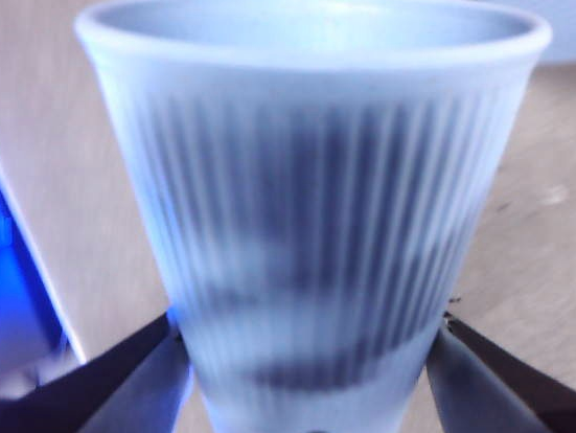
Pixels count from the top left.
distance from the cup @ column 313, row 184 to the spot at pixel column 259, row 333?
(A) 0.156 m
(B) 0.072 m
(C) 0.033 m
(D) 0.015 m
C

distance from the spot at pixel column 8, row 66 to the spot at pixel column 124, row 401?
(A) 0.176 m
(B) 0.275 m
A

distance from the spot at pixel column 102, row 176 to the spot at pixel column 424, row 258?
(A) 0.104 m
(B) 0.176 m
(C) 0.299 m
B

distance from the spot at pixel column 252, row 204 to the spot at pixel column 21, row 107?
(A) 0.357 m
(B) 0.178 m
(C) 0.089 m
B

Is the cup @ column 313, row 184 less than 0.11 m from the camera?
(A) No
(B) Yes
B

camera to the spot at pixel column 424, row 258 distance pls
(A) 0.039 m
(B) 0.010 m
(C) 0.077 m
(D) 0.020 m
C

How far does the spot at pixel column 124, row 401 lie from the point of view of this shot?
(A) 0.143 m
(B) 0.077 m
B

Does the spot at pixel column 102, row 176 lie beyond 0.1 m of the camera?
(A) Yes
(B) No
A

